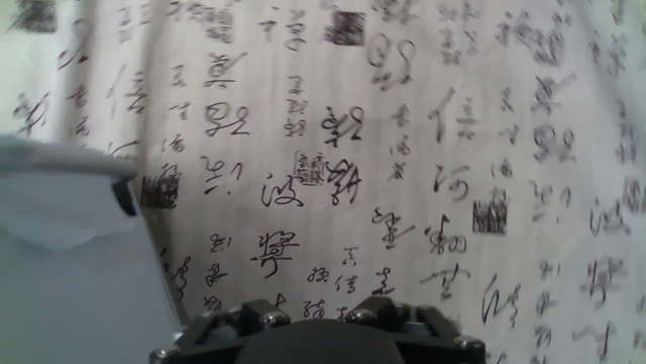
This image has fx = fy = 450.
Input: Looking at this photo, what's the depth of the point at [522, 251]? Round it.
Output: 0.43 m.
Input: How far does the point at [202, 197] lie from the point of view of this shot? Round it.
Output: 0.43 m.
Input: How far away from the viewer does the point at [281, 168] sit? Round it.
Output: 0.43 m.
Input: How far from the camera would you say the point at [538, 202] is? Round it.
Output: 0.43 m.
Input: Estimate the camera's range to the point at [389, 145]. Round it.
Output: 0.43 m.
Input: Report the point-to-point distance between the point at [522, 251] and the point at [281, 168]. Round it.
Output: 0.24 m.
